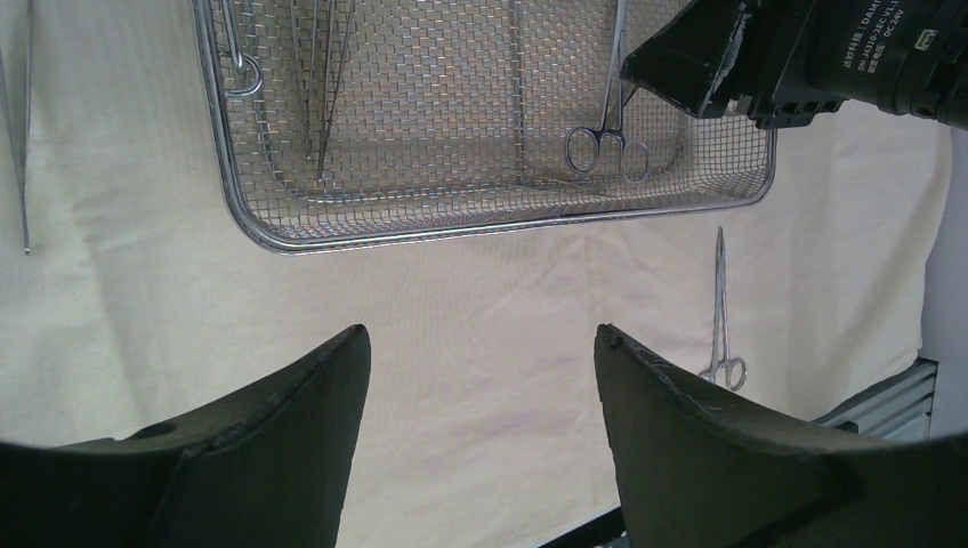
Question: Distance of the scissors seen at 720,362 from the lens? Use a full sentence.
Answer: The camera is separated from the scissors seen at 720,362 by 45 centimeters.

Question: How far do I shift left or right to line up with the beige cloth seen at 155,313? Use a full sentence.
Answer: The TCP must translate sideways to align with the beige cloth seen at 155,313, by 16 centimeters to the left.

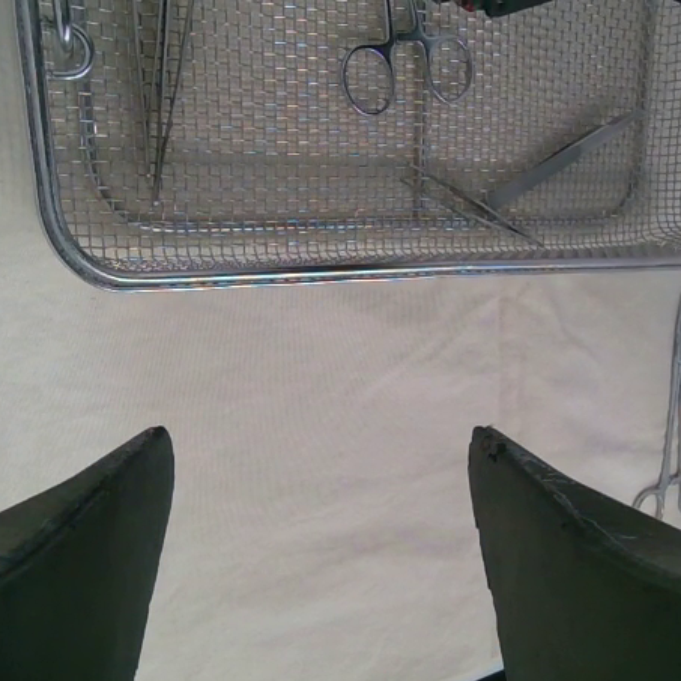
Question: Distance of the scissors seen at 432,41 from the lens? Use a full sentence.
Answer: The camera is separated from the scissors seen at 432,41 by 31 centimeters.

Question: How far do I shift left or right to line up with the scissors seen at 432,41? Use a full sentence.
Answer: The TCP must translate sideways to align with the scissors seen at 432,41, by 5 centimeters to the right.

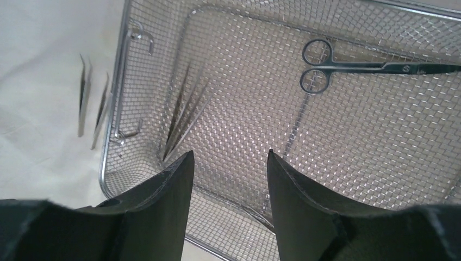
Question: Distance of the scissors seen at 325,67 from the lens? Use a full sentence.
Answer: The camera is separated from the scissors seen at 325,67 by 23 centimeters.

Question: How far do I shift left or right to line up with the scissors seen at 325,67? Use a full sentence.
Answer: The TCP must translate sideways to align with the scissors seen at 325,67, by 9 centimeters to the right.

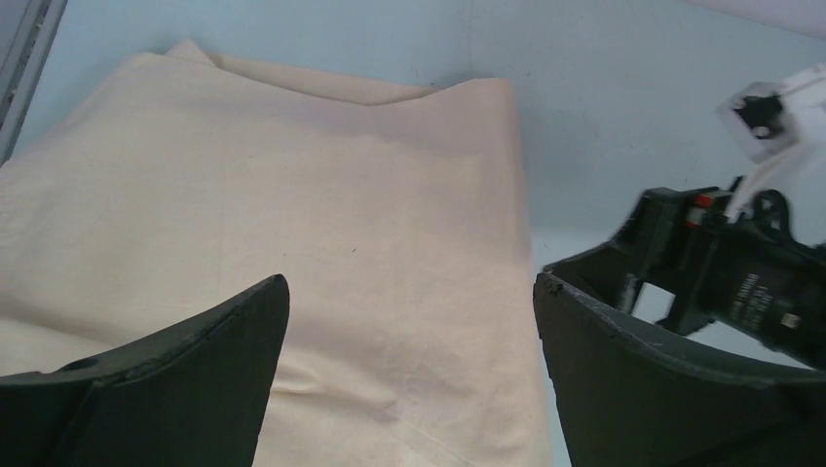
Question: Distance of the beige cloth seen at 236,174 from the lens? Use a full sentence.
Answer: The camera is separated from the beige cloth seen at 236,174 by 36 centimeters.

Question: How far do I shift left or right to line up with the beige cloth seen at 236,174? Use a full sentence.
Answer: The TCP must translate sideways to align with the beige cloth seen at 236,174, by 15 centimeters to the left.

